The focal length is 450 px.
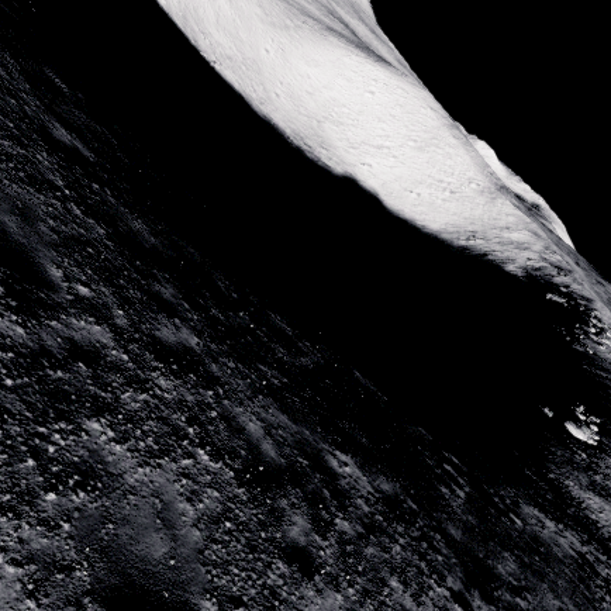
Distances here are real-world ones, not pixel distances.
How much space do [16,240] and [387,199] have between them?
231ft

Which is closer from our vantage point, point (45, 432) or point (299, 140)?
point (45, 432)

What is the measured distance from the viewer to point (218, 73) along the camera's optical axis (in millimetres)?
59233

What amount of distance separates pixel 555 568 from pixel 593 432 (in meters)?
21.1

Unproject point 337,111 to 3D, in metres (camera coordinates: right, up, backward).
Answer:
(5.49, 33.96, -75.54)

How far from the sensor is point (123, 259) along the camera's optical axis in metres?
6.97

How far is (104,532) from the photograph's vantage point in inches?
170

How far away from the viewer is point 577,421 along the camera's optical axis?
105ft

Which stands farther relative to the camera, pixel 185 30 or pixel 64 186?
pixel 185 30

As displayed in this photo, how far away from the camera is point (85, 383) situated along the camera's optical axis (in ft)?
16.5

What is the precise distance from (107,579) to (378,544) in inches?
213

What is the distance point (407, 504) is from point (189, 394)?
20.1 feet

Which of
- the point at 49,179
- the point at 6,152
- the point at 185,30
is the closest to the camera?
the point at 6,152

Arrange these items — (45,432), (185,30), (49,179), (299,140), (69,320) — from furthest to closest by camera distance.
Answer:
(299,140) > (185,30) > (49,179) > (69,320) > (45,432)

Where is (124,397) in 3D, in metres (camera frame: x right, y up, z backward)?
(-2.13, -1.06, -5.38)

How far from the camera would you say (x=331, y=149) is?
235ft

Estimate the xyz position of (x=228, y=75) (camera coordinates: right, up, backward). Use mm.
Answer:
(-11032, 33160, -61186)

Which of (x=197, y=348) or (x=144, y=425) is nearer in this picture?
(x=144, y=425)

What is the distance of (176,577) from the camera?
184 inches

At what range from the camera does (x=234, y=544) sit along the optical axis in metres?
5.57

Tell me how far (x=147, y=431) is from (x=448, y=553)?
797 cm

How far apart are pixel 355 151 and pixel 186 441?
7472 centimetres

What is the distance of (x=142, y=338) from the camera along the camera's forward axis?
20.5 ft
